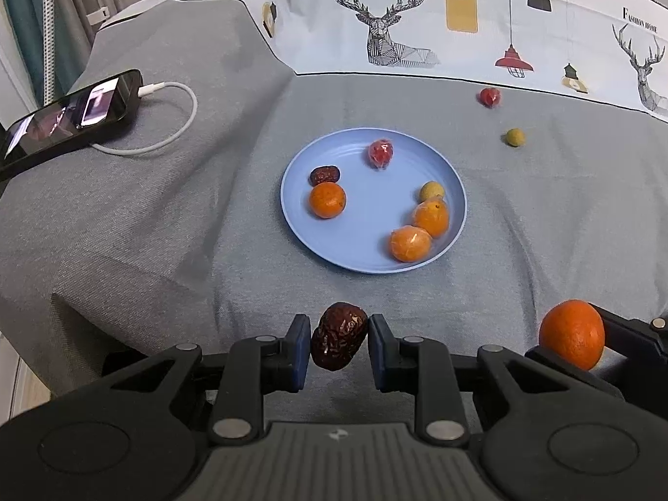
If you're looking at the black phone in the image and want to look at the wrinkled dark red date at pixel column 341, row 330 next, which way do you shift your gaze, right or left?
Right
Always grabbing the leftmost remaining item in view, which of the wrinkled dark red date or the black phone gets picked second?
The wrinkled dark red date
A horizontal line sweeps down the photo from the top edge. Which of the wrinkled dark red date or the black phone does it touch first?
The black phone
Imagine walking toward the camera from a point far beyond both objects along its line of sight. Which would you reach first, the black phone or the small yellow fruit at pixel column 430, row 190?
The small yellow fruit
